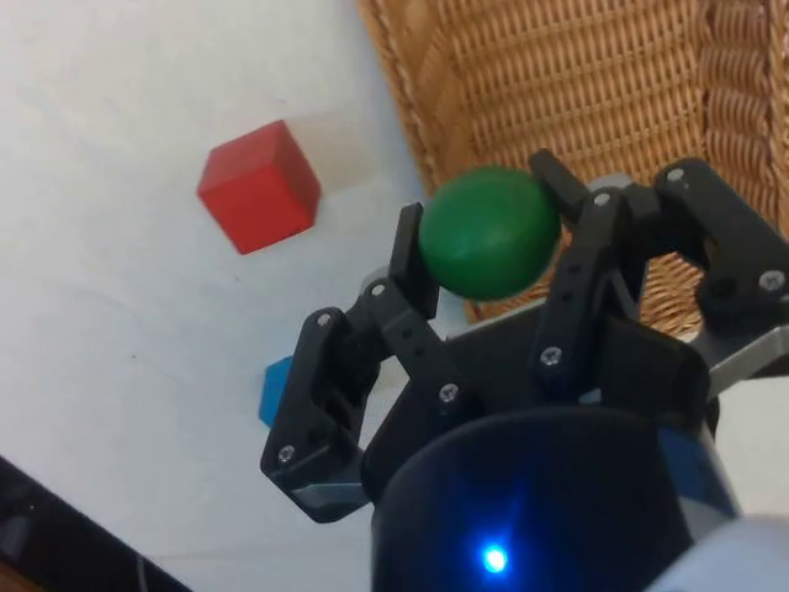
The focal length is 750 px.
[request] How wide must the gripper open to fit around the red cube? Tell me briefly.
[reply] Around 2.6 inches, I'd say.
